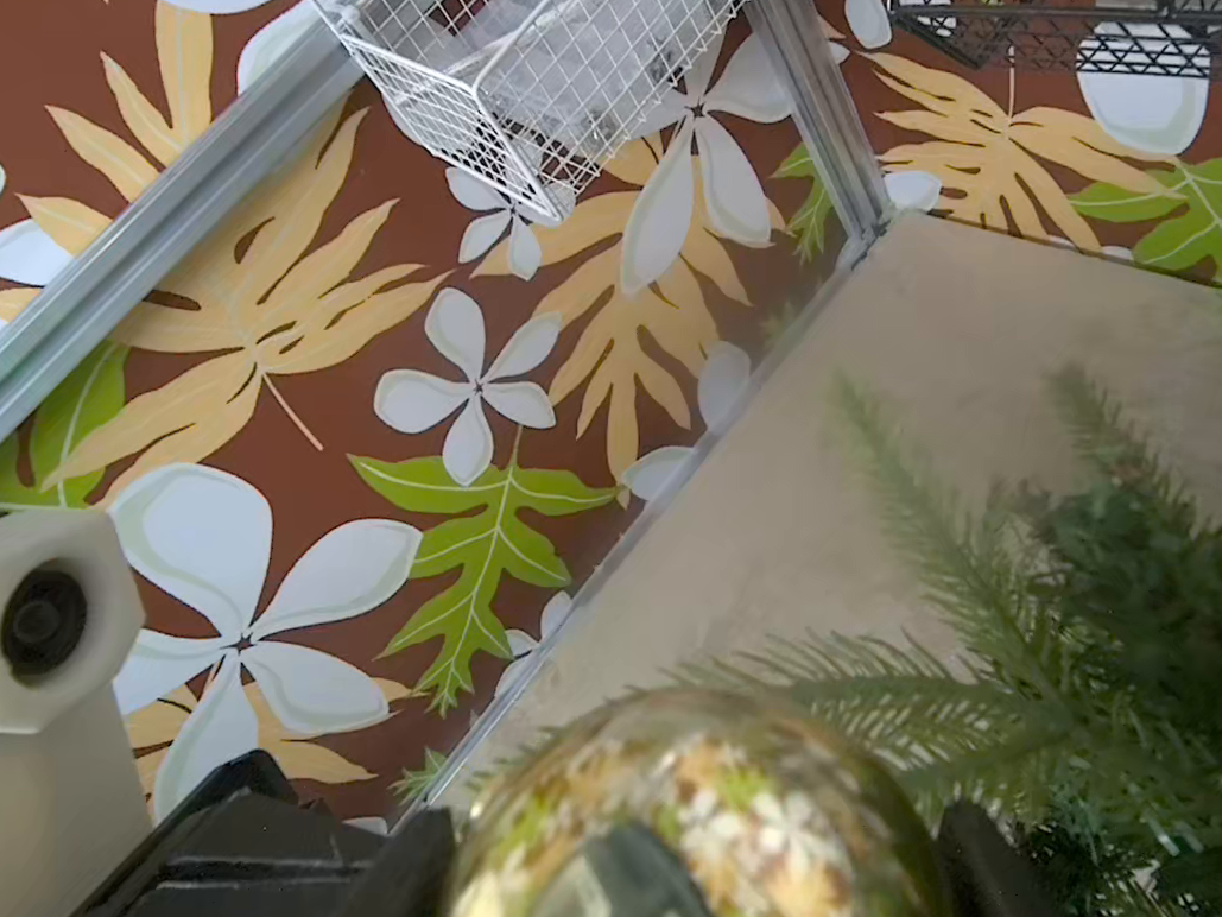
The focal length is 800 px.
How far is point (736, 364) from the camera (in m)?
0.77
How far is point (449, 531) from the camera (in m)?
0.64
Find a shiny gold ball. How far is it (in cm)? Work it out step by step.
Pixel: (700, 833)
Edges: (445, 898), (950, 908)
Size in pixels = √((950 − 445)² + (908 − 898)²) = 505 px
Real size ≈ 4.4 cm
Distance from the camera = focal length × real size / size in pixels = 800 × 4.4 / 505 = 7.0 cm
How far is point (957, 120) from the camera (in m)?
0.63
